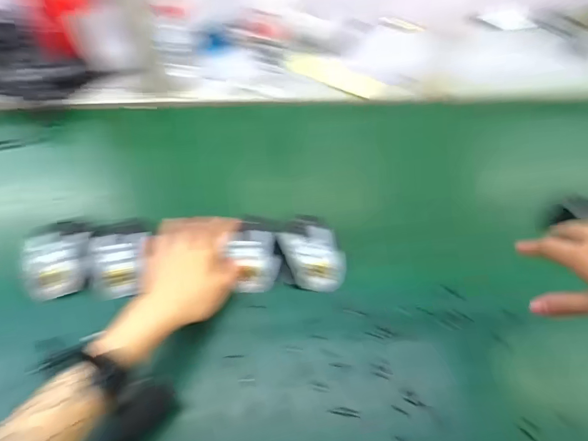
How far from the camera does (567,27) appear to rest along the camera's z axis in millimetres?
907

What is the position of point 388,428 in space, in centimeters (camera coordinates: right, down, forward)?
(9.5, 20.7, 38.0)

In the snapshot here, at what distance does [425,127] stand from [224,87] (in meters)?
0.392

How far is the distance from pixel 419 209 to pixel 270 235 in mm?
300

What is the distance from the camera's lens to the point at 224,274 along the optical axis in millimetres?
459

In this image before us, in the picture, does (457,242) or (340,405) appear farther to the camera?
(457,242)

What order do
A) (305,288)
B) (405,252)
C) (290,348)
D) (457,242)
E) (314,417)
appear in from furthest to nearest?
(405,252) → (457,242) → (305,288) → (290,348) → (314,417)

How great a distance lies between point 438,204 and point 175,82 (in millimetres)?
536

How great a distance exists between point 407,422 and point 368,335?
0.331 ft

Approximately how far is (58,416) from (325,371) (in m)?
0.246

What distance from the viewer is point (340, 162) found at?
0.797 metres

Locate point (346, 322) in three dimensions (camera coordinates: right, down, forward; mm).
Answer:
(62, 120, 463)

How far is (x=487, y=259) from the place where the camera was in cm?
57.8

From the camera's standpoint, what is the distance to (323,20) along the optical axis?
83.8 centimetres

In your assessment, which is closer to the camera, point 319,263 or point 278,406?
point 278,406

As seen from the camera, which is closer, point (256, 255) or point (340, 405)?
point (340, 405)

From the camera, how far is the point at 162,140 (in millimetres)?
874

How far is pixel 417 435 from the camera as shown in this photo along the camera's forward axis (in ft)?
1.242

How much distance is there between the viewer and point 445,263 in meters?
0.645

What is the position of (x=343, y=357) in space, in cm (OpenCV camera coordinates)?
(5.5, 15.2, 43.1)

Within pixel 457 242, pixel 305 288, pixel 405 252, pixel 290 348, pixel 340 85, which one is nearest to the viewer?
pixel 290 348

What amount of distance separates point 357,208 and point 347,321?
1.168 ft

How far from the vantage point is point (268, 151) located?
871 millimetres
